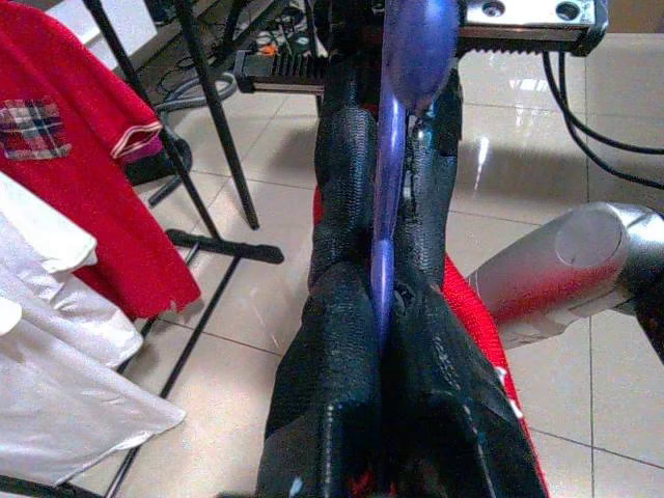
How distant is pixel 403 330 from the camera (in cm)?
6.7

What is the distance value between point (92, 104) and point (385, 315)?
698 millimetres

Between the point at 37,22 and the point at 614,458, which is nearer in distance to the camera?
the point at 37,22

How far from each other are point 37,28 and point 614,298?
724mm

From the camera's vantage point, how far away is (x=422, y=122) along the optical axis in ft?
0.36

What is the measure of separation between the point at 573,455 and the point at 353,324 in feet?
3.08

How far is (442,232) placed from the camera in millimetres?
107

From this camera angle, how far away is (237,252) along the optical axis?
1.16 m

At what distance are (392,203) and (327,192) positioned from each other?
1.70 inches

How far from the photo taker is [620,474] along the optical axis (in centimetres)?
77.3

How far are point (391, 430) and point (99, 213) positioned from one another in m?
0.78

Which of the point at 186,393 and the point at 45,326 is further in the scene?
the point at 186,393

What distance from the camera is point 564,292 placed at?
0.34 m

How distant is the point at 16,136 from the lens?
594mm

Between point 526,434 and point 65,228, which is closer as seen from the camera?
point 526,434

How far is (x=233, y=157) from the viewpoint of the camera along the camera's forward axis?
1.07m

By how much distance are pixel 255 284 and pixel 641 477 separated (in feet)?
2.97

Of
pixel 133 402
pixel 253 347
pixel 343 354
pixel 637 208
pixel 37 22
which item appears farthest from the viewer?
pixel 253 347

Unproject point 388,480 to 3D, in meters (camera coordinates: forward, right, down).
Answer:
(0.064, 0.008, 0.036)

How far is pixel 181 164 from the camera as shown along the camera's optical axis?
991mm

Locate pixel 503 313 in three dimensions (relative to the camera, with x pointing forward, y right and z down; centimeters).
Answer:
(39.5, 15.7, 6.1)

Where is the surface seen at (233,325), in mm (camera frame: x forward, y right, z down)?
(1038, -256, 189)

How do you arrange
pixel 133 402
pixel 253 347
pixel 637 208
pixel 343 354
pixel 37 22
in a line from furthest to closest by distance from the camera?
pixel 253 347, pixel 133 402, pixel 37 22, pixel 637 208, pixel 343 354
